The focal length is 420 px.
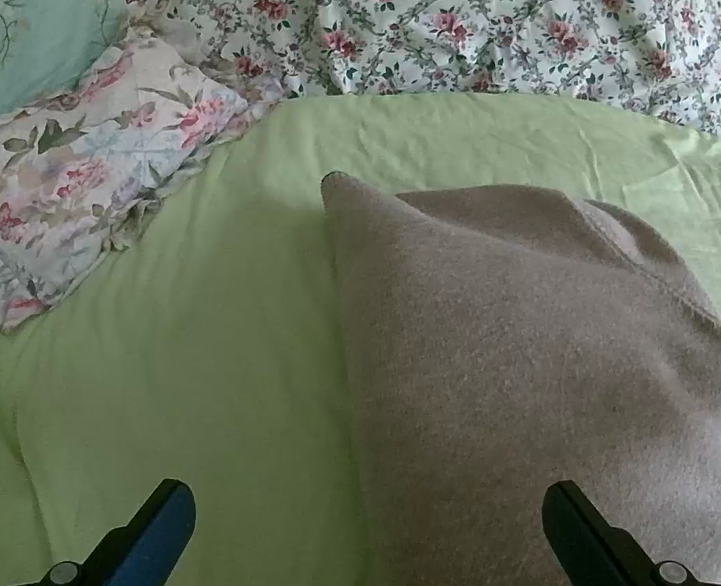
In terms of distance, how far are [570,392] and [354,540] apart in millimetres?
117

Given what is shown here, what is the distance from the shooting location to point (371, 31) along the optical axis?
18.27 inches

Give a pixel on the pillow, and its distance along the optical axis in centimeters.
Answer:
(70, 176), 34.9 centimeters

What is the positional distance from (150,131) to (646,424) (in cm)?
50.7

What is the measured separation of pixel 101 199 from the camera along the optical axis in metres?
0.38

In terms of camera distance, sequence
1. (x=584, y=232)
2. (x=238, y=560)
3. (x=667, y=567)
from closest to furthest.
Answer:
1. (x=667, y=567)
2. (x=238, y=560)
3. (x=584, y=232)

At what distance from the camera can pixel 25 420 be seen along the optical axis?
0.23m

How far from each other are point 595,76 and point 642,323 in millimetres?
468

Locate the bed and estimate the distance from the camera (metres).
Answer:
(212,381), 0.251 metres

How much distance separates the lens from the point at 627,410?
149mm

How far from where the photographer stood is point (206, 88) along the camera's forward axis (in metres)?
0.47

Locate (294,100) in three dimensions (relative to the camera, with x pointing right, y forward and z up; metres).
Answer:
(-0.088, 0.523, 0.262)

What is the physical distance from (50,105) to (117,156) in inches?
4.80

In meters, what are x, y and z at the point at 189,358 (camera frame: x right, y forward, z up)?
(-0.118, 0.270, -0.041)

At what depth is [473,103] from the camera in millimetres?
479

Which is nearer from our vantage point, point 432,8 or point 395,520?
point 395,520

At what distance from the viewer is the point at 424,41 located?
478 mm

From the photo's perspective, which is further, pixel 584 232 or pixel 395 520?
pixel 584 232

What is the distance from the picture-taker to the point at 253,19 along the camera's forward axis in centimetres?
47.5
